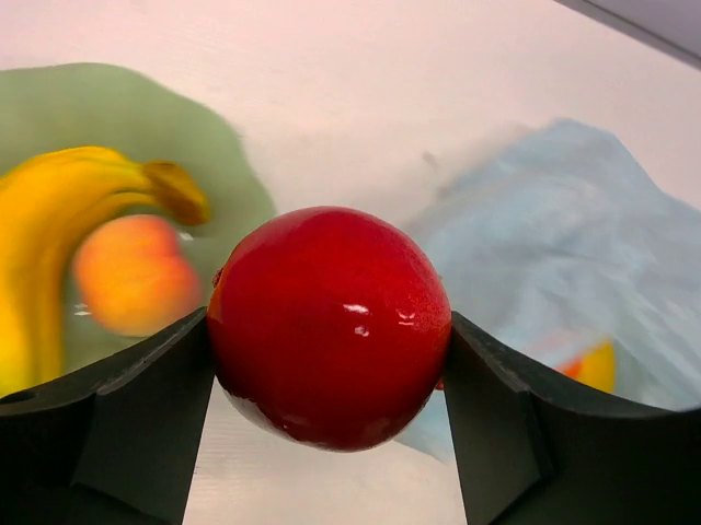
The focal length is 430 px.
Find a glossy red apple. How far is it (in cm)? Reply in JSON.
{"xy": [329, 326], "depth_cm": 10.7}
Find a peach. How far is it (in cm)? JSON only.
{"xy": [134, 273], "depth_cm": 26.0}
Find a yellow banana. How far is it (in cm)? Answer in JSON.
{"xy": [44, 241], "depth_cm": 26.0}
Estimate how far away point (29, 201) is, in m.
0.252
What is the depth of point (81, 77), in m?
0.279
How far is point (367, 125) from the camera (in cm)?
42.5
